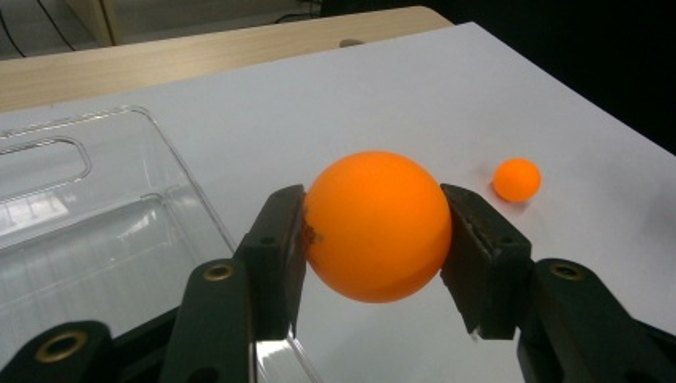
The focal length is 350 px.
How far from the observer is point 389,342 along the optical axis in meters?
0.220

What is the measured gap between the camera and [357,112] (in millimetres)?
360

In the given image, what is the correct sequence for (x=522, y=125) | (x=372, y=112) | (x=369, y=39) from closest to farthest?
(x=372, y=112), (x=522, y=125), (x=369, y=39)

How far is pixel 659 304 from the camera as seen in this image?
29.5 centimetres

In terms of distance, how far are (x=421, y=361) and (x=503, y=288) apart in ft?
0.580

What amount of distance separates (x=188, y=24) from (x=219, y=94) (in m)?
1.499

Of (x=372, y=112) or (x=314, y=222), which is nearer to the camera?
(x=314, y=222)

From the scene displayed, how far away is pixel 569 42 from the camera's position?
2.553 ft

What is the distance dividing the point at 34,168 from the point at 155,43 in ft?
0.690

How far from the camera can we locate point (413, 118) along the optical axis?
1.235 feet

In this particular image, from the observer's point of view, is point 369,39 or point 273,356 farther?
point 369,39

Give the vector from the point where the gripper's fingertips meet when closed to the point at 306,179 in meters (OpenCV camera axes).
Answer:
(-0.036, -0.018, 0.175)

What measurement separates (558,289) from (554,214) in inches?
12.74

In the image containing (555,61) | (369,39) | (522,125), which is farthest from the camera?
(555,61)

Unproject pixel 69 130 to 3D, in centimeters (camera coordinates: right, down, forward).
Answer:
(-13.7, -3.1, 17.5)

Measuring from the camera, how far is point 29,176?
23.3 centimetres

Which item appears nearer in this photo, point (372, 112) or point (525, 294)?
point (525, 294)

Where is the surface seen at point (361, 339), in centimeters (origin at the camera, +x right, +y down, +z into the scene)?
(1.4, 9.3, 21.7)

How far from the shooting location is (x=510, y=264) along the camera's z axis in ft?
0.210

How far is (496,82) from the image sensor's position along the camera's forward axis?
0.473 metres

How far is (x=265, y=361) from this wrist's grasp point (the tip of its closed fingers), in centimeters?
13.1

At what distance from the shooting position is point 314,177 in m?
0.292

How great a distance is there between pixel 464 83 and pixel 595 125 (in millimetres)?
190

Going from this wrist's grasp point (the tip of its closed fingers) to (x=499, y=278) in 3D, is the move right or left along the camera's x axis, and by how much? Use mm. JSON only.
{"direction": "right", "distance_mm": 21}

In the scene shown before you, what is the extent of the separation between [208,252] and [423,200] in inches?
7.52

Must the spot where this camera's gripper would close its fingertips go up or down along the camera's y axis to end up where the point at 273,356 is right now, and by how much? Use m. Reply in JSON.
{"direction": "down", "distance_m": 0.087}

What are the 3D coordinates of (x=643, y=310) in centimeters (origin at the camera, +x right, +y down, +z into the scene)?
(25.4, 9.9, 28.6)
